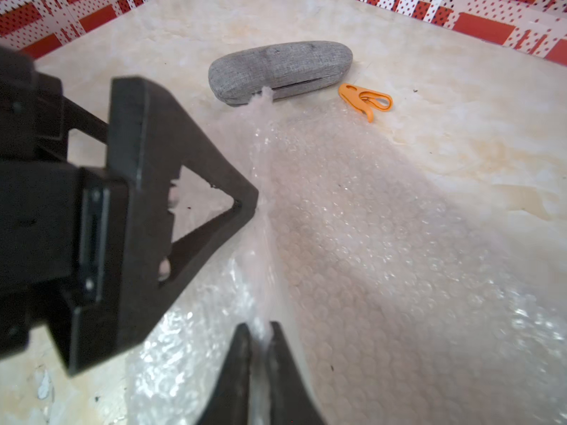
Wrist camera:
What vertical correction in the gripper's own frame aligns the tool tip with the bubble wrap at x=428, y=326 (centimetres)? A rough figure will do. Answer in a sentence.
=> The up/down offset of the bubble wrap at x=428, y=326 from the tool axis, in the gripper frame, is 5 centimetres down.
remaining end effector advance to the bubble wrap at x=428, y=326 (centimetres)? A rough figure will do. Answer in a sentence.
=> The bubble wrap at x=428, y=326 lies ahead of the gripper tips, along the gripper axis, by 5 centimetres.
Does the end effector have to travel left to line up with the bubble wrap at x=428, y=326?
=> No.
